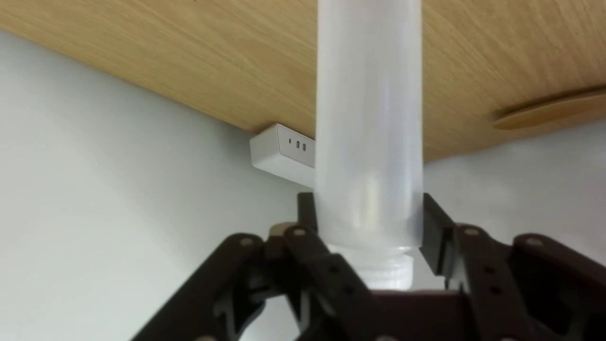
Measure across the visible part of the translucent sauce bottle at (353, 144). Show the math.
Real size ≈ 4.5 cm
Edges: (316, 144), (421, 144)
Size in pixels = 421 − 316 = 105 px
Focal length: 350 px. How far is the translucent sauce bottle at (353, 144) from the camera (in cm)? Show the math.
Distance = focal length × real size / size in pixels = 350 × 4.5 / 105 = 15.0 cm
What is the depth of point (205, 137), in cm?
58.8
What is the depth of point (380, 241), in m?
0.14
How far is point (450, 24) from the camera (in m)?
0.34
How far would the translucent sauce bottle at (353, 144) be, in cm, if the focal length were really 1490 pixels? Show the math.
Distance = focal length × real size / size in pixels = 1490 × 4.5 / 105 = 63.9 cm
